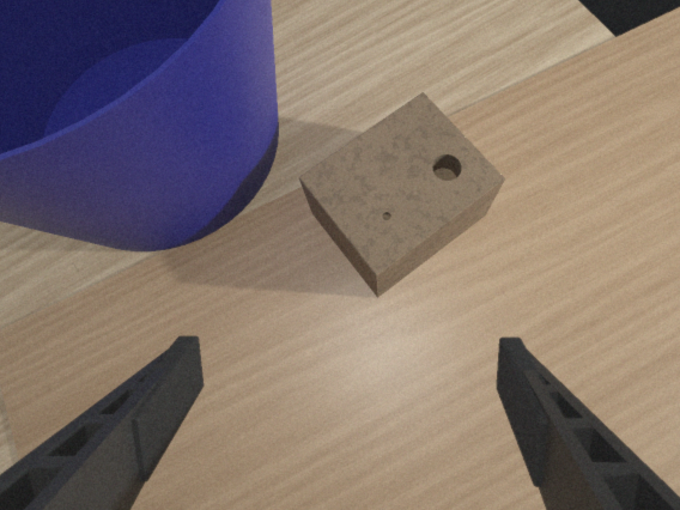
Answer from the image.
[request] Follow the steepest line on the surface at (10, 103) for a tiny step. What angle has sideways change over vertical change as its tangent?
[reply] 9°
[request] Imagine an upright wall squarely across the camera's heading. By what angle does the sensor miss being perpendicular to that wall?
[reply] 17°
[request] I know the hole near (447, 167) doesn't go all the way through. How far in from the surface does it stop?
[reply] 16 millimetres
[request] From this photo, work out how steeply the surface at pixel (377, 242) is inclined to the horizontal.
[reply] 0°
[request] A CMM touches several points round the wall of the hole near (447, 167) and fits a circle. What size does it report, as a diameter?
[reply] 15 millimetres
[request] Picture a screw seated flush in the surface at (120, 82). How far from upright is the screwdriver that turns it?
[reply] 0°
